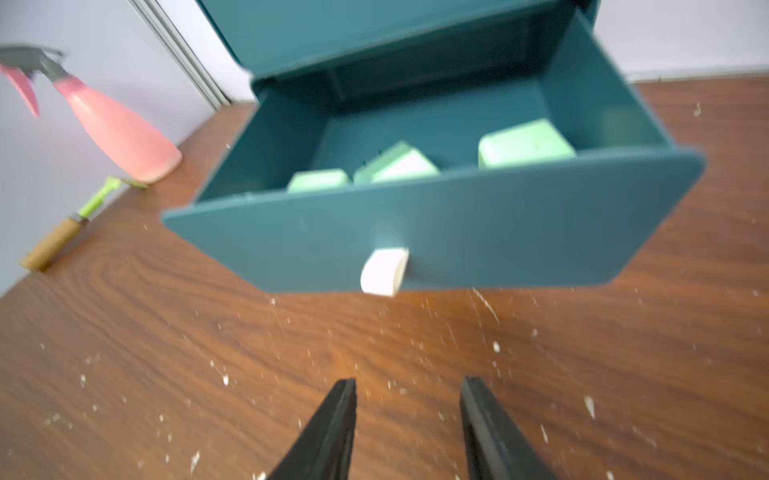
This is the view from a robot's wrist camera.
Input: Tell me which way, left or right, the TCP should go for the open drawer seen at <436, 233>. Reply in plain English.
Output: Horizontally, the open drawer seen at <436, 233> is offset from the gripper to the right.
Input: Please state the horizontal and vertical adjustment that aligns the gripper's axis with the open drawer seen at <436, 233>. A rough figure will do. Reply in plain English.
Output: The sideways and vertical offset from the gripper's axis to the open drawer seen at <436, 233> is 1 cm to the right and 5 cm up.
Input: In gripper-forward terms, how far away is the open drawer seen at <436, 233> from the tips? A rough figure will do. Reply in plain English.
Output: The forward offset of the open drawer seen at <436, 233> from the gripper's fingertips along the gripper's axis is 3 cm.
